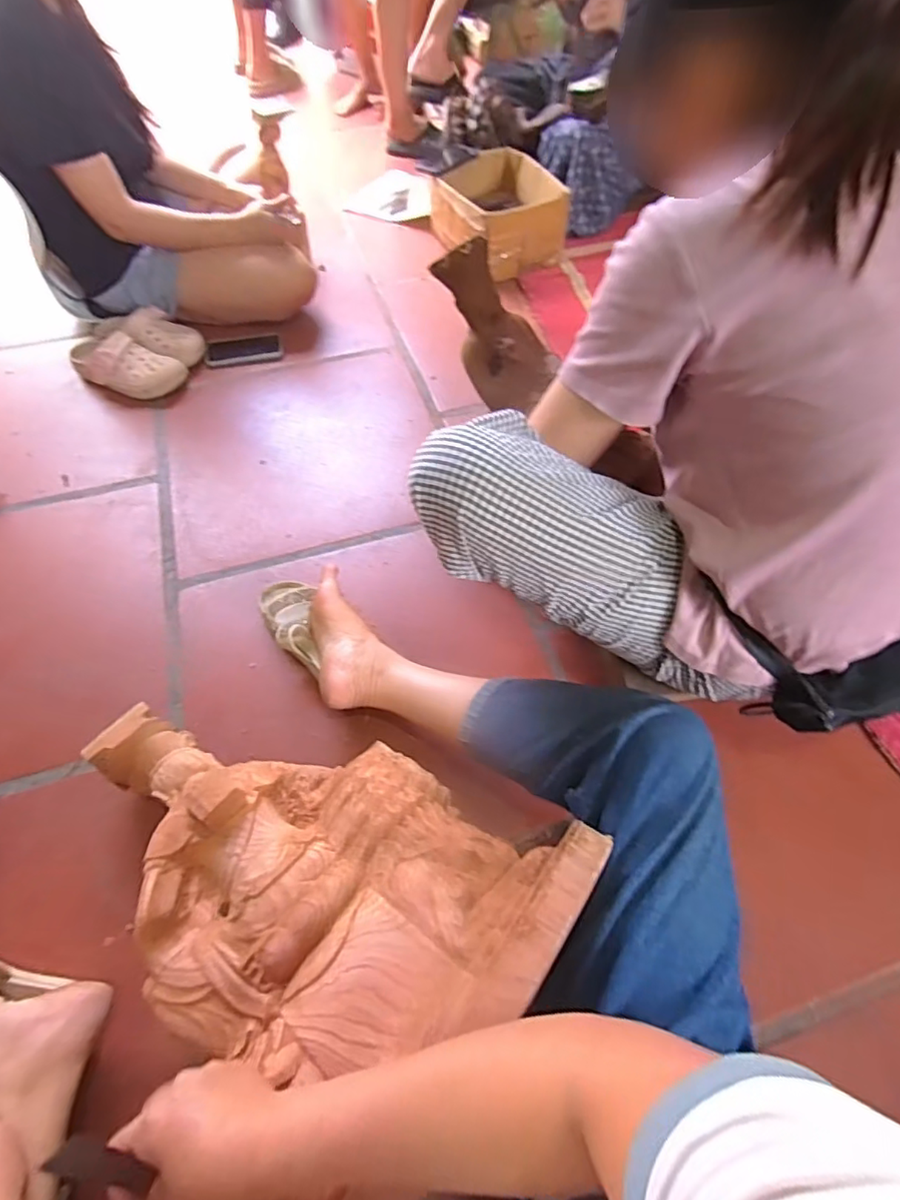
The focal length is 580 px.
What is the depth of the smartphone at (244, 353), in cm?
124.6
